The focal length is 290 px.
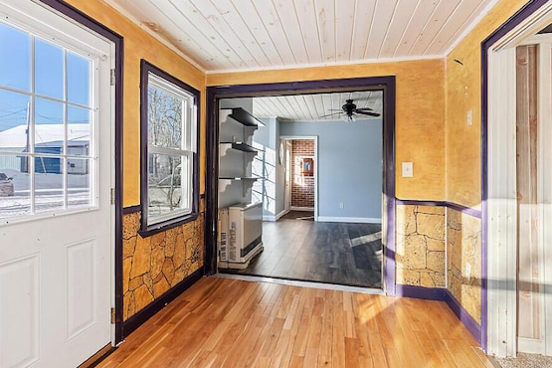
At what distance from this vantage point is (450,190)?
107 inches

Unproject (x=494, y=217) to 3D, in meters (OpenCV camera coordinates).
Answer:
(1.48, 0.22, 1.95)

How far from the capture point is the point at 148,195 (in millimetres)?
2494

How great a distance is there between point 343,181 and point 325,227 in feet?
4.45

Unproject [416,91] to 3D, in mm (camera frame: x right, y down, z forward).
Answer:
(1398, -929, 2854)

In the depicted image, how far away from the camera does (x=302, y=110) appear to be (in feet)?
20.1

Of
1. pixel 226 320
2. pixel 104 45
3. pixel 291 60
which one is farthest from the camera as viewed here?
pixel 291 60

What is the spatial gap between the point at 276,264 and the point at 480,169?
2601mm

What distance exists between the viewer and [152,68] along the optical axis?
95.7 inches

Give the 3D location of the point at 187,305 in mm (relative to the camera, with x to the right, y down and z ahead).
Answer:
(-811, 1115, 2678)

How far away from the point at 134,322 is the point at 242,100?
3.30 meters

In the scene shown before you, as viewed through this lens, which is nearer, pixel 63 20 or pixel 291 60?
pixel 63 20

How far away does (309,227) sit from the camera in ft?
21.3

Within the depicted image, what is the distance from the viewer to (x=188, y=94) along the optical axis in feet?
10.1

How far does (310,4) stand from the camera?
77.1 inches

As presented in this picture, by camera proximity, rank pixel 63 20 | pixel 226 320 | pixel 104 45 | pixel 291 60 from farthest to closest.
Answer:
pixel 291 60, pixel 226 320, pixel 104 45, pixel 63 20

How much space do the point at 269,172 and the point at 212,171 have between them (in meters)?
3.99

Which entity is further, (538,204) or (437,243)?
(437,243)

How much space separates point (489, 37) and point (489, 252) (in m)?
1.47

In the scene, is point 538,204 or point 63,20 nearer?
point 63,20

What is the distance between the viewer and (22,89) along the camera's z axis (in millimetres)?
1476

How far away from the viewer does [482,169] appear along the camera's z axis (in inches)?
81.0

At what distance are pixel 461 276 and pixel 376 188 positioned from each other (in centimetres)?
465
